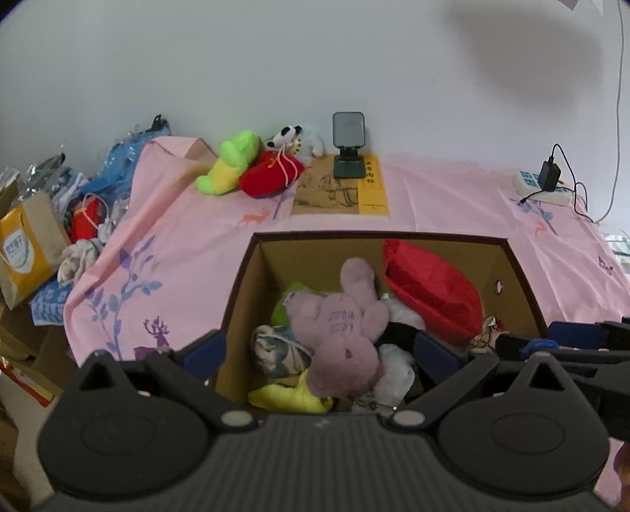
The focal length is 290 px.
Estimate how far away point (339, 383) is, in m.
0.237
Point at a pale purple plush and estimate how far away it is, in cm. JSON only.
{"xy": [342, 335], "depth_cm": 25.9}
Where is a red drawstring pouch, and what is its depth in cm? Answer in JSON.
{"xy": [272, 177], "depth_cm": 57.9}
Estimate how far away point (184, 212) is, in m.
0.554
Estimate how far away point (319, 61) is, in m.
0.528
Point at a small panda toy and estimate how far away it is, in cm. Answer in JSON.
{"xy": [287, 136], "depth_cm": 59.9}
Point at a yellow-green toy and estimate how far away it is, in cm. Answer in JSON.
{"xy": [291, 396], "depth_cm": 27.4}
